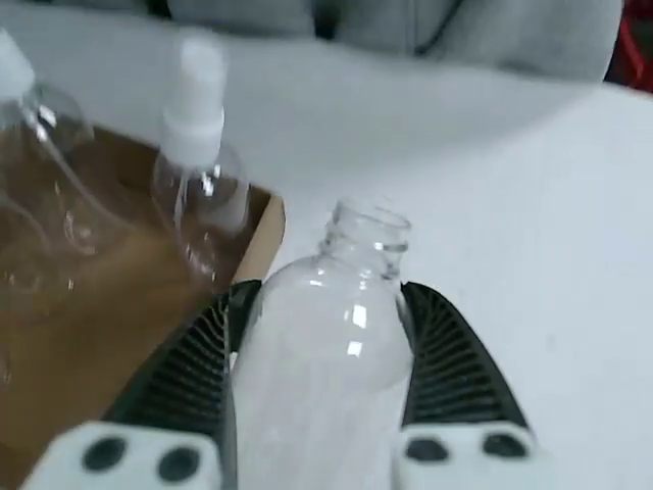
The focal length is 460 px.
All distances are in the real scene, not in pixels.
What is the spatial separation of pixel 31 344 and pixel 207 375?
8.40 inches

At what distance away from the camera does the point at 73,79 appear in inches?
14.37

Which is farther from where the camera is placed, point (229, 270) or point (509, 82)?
point (509, 82)

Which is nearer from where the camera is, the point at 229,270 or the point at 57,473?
the point at 57,473

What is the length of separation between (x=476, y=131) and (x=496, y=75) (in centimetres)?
7.8

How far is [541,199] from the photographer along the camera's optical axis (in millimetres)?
359

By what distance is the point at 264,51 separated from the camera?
40.4 cm

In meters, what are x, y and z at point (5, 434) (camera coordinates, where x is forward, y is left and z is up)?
(0.230, 0.167, -0.095)

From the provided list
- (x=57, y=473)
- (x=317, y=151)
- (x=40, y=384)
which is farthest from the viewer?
(x=317, y=151)

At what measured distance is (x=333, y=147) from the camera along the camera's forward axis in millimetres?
360

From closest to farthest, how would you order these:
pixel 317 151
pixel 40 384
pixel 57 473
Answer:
pixel 57 473 → pixel 40 384 → pixel 317 151

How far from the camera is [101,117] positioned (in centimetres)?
34.9

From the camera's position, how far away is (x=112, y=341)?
262mm

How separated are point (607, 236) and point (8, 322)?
40.2 cm

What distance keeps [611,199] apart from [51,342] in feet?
1.326

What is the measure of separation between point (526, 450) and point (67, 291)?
0.272 m

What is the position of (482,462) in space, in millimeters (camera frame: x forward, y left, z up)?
(73, -23, -34)

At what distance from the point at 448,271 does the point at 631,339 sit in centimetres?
12.8

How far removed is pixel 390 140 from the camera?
0.371 meters

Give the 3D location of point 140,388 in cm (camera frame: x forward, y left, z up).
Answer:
(8.9, 3.8, -2.7)

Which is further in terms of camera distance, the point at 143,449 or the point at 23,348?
the point at 23,348

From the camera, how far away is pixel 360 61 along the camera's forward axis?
0.409m

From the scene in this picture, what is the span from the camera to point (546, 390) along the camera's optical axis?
0.281 meters
